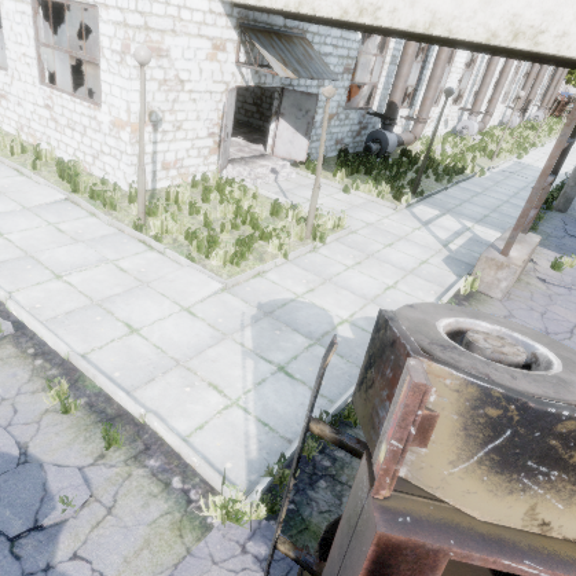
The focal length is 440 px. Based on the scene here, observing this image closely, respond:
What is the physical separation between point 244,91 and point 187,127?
862cm

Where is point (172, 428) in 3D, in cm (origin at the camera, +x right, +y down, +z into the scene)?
(-137, 167, 505)

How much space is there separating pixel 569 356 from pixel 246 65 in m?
11.8

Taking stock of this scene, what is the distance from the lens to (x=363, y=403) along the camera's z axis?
9.05 feet

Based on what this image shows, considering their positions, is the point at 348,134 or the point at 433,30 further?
the point at 348,134

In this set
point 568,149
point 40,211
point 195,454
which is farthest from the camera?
point 568,149

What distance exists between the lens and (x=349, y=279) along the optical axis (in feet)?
30.7

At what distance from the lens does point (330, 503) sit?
461 cm

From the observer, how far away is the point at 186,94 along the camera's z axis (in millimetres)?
11530

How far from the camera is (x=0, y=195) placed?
31.9ft

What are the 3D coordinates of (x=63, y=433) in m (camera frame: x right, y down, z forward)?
(-2.50, 1.63, 4.69)

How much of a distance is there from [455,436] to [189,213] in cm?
944

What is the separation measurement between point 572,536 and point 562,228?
16074 mm

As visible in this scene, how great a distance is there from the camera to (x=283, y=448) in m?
5.13

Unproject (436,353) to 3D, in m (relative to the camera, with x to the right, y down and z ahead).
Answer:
(0.80, 0.36, 2.40)

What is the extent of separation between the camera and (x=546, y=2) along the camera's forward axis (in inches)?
303

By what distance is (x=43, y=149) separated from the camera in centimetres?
1208

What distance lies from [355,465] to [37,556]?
3352 mm

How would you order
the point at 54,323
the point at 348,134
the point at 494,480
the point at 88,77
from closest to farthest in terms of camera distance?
the point at 494,480 → the point at 54,323 → the point at 348,134 → the point at 88,77

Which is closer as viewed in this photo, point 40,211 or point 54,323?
point 54,323

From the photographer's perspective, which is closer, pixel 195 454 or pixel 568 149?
pixel 195 454

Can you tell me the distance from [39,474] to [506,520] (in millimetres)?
4138

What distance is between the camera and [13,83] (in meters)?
12.9
